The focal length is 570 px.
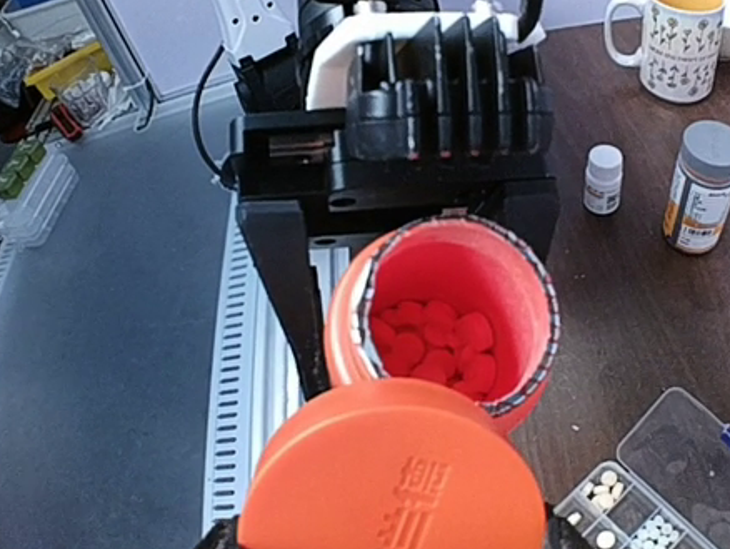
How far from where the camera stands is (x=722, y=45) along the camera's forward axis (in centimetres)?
52.2

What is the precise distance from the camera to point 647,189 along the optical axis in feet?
1.579

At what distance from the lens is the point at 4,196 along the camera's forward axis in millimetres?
611

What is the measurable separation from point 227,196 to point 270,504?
21.97 inches

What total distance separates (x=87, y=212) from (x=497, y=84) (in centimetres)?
69.0

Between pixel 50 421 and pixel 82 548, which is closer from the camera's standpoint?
pixel 82 548

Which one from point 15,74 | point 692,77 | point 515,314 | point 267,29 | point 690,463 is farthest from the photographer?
point 15,74

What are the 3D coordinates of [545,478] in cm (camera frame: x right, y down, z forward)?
(12.4, 14.2, 36.1)

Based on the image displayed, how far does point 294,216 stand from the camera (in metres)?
0.157

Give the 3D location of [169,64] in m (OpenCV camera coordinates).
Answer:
(-0.281, -0.295, 0.735)

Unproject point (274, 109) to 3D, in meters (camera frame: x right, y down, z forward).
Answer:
(-0.085, -0.153, 0.509)

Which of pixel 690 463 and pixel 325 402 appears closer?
pixel 325 402

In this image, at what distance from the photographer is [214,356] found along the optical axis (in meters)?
0.488

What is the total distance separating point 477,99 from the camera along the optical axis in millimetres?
89

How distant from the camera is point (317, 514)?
8.3 cm

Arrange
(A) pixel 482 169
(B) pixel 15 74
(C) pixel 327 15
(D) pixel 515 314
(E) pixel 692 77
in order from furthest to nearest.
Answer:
(B) pixel 15 74 → (E) pixel 692 77 → (C) pixel 327 15 → (A) pixel 482 169 → (D) pixel 515 314

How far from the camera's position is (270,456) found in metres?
0.085

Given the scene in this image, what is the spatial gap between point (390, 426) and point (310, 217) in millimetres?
93

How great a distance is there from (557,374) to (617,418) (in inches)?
2.24

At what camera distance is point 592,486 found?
344mm

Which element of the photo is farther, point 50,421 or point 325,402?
point 50,421

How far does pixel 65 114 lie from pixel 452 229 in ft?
2.867

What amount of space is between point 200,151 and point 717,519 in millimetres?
627
